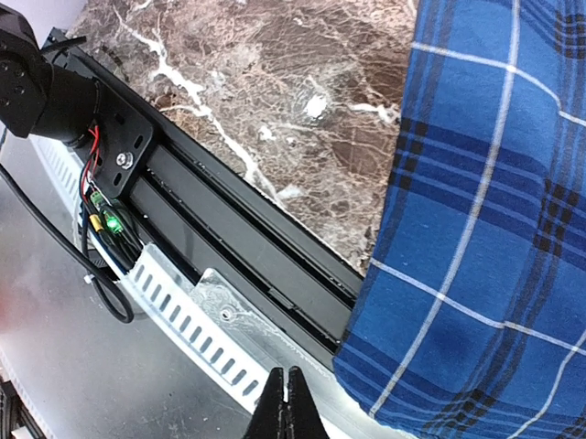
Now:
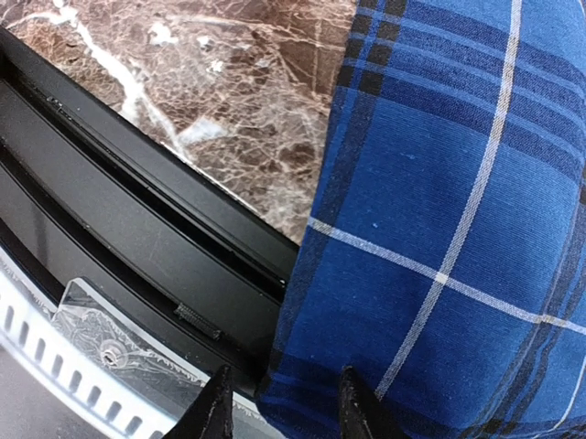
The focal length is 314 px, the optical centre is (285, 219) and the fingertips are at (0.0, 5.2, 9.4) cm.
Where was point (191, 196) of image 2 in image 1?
[283, 227]
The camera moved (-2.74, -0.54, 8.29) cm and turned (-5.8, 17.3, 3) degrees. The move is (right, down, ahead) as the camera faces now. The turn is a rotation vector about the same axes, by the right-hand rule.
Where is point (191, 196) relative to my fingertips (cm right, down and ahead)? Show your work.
In image 1: (283, 227)
Lens distortion: small
Corrected for the turn = (283, 227) rotated by (5.8, -17.3, -3) degrees = (184, 197)
Parallax in x = 184 - 191 = -7 px, too small to triangulate
Estimated depth: about 9.8 cm
Right of the camera = (x - centre x) * depth / focal length = (191 - 285) * 9.8 / 314 = -2.9 cm
Down from the camera = (y - centre y) * depth / focal length = (196 - 219) * 9.8 / 314 = -0.7 cm
Offset = (right, down, depth) - fingertips = (-2.9, -0.7, 9.8) - (0.0, 5.2, 9.4) = (-2.9, -5.9, 0.4) cm
Between the fingers? no
